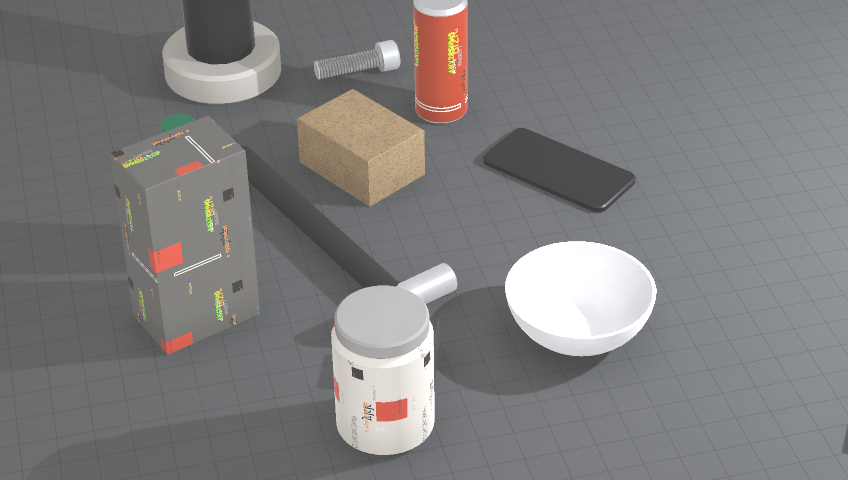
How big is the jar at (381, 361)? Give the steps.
Physical size ≈ 13.7 cm
Edges: (381, 285), (383, 454)
Apparent size = sqrt((383 - 381)^2 + (454 - 285)^2) = 169 px
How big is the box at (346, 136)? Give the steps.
Physical size ≈ 12.2 cm
Edges: (308, 112), (414, 180)
Apparent size = sqrt((414 - 308)^2 + (180 - 112)^2) = 126 px
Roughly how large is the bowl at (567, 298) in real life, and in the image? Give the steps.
Physical size ≈ 12.7 cm
Edges: (507, 298), (655, 298)
Apparent size = 655 - 507 = 148 px
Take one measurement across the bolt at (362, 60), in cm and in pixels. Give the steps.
Physical size ≈ 9.0 cm
Edges: (315, 71), (399, 53)
Apparent size = sqrt((399 - 315)^2 + (71 - 53)^2) = 86 px
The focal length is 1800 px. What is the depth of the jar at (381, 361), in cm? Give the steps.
Depth = focal length * physical size / apparent size = 1800 * 13.7 / 169 = 145.9 cm
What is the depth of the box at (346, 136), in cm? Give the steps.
Depth = focal length * physical size / apparent size = 1800 * 12.2 / 126 = 174.3 cm
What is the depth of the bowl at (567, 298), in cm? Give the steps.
Depth = focal length * physical size / apparent size = 1800 * 12.7 / 148 = 154.5 cm
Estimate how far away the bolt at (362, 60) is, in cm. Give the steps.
Depth = focal length * physical size / apparent size = 1800 * 9.0 / 86 = 188.4 cm
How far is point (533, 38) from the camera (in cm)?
194.1
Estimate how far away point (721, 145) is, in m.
1.783
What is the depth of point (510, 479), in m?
1.431
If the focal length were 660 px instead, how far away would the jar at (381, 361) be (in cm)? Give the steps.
Depth = focal length * physical size / apparent size = 660 * 13.7 / 169 = 53.5 cm
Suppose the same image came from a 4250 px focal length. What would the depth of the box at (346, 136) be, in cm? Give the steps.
Depth = focal length * physical size / apparent size = 4250 * 12.2 / 126 = 411.5 cm
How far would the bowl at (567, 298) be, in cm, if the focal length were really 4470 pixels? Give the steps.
Depth = focal length * physical size / apparent size = 4470 * 12.7 / 148 = 383.6 cm
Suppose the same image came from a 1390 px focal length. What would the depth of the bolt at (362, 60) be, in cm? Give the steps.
Depth = focal length * physical size / apparent size = 1390 * 9.0 / 86 = 145.5 cm
